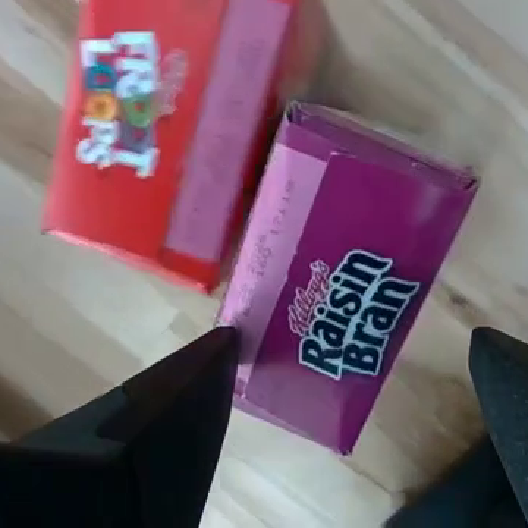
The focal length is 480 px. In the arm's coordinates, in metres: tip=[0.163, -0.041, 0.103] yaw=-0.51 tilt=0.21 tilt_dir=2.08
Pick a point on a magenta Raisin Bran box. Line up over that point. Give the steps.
Magenta Raisin Bran box: at (343, 317)
Spot straight below the gripper: (360, 350)
Error right in the image ~ -0.003 m
Error up in the image ~ 0.011 m
Image right, in the arm's axes = (cos(yaw), sin(yaw)) = (cos(-0.51), sin(-0.51)) = (0.873, -0.488)
Image up, in the arm's axes = (-sin(yaw), cos(yaw)) = (0.488, 0.873)
Move = error right * image right + error up * image up = -0.003 * (0.873, -0.488) + 0.011 * (0.488, 0.873) = (0.003, 0.011) m
Target = tip + move = (0.163, -0.041) + (0.003, 0.011) = (0.166, -0.030) m
Distance to move = sqrt(0.003**2 + 0.011**2) = 0.011 m
Lined up to begin with (within 0.02 m)? 0.011 < 0.02, so yes
